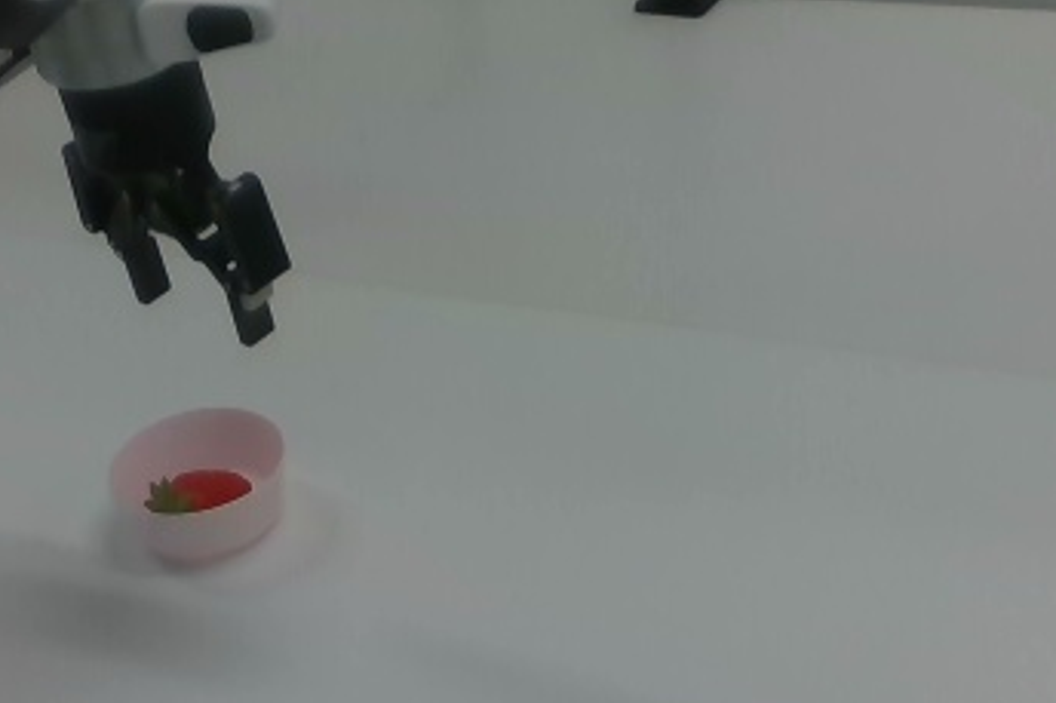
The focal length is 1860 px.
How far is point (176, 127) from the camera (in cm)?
96.5
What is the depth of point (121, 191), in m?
1.013
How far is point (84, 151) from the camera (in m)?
0.979
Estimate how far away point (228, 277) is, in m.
0.999
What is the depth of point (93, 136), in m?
0.965
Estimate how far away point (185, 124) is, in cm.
96.8
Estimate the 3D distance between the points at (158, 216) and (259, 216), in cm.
6.0
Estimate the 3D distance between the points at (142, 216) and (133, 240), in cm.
4.5
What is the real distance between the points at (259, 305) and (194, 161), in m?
0.089
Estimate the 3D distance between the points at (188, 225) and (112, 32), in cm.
12.5
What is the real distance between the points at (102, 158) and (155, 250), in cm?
12.1
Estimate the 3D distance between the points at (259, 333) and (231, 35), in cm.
17.2
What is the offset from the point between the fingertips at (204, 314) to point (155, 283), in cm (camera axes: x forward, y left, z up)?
2.4, 3.1, 1.9
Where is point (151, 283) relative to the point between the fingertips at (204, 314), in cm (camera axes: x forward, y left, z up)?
2.2, 3.3, 1.9
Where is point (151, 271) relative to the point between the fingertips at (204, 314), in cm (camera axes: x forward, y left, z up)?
2.0, 3.3, 2.6
